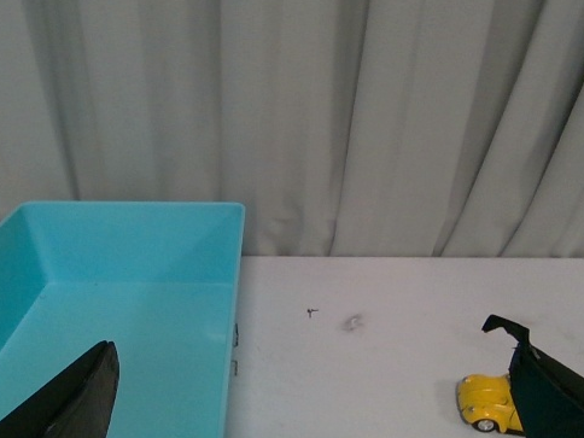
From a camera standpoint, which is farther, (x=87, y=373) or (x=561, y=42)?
(x=561, y=42)

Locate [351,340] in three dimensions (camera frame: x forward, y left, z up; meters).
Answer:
(0.482, -0.059, -0.122)

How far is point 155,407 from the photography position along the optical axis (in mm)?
390

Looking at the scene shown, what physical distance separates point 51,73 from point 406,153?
368mm

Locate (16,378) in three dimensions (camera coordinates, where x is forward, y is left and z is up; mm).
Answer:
(408, 247, -143)

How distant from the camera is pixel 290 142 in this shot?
513 mm

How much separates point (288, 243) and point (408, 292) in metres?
0.15

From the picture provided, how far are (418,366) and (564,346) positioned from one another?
0.524 ft

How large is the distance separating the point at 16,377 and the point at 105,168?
228 mm

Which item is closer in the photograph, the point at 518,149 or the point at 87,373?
the point at 87,373

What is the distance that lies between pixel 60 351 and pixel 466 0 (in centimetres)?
49.5

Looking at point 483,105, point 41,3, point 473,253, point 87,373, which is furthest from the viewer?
point 473,253

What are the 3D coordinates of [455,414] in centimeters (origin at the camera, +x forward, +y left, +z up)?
(40.8, -13.9, -16.6)

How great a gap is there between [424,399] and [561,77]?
1.130 feet

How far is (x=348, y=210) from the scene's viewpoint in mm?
565

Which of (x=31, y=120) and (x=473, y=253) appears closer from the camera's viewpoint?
(x=31, y=120)

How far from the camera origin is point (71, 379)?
3.16 inches

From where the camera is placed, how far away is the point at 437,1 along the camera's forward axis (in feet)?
1.46

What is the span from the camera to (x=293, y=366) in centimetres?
44.6

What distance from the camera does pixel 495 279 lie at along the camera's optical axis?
0.59m

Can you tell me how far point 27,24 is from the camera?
42.8 centimetres

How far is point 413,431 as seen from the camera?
1.284ft

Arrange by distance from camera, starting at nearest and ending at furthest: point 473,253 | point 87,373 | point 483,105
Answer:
point 87,373 → point 483,105 → point 473,253
